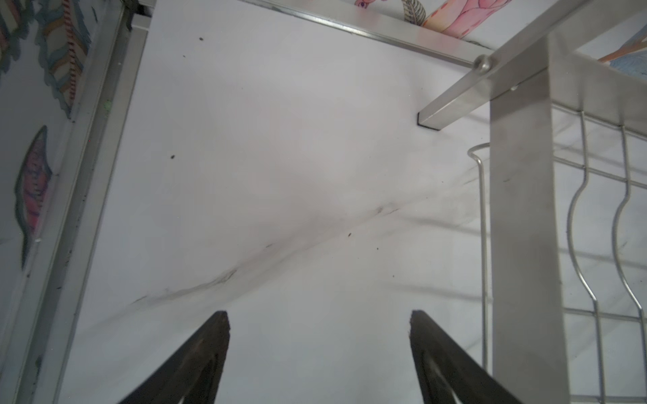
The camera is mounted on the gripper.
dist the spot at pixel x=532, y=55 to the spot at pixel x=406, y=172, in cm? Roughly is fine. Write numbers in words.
Eight centimetres
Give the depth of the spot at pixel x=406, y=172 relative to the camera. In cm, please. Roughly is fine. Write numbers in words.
Sixteen centimetres
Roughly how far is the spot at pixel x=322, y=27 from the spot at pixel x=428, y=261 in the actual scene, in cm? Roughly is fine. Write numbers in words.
Seventeen centimetres
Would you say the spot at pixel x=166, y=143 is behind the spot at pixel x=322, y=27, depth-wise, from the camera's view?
No
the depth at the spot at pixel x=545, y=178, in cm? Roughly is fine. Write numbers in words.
Ten centimetres
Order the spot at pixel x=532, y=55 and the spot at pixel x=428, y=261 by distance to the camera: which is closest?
The spot at pixel x=532, y=55
